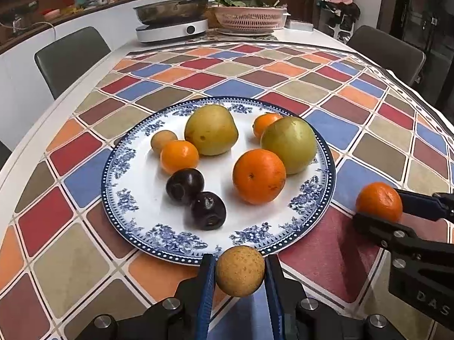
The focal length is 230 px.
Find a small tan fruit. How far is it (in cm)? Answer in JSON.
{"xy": [241, 266], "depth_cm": 10.6}
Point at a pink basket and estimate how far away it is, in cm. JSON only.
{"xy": [237, 18], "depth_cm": 53.0}
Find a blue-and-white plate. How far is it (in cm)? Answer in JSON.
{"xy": [139, 207], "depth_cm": 17.5}
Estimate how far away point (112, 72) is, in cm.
42.4
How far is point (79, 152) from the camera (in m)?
0.236
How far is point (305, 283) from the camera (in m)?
0.148
